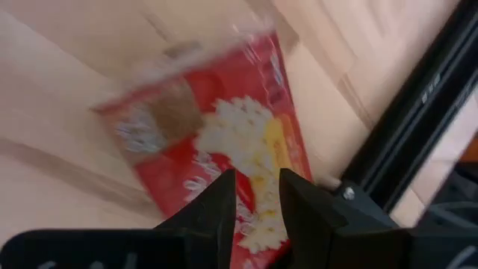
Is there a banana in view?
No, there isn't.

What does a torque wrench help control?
It helps control how tightly a bolt or nut is turned.

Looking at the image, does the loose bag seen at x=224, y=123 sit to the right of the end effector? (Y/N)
N

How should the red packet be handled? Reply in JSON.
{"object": "red packet", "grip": "pinch an edge gently", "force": "light", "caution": "avoid crushing or tearing it"}

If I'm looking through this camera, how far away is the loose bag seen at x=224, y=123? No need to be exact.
13 cm

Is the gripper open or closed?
The gripper looks closed or nearly closed, with its fingertips close together.

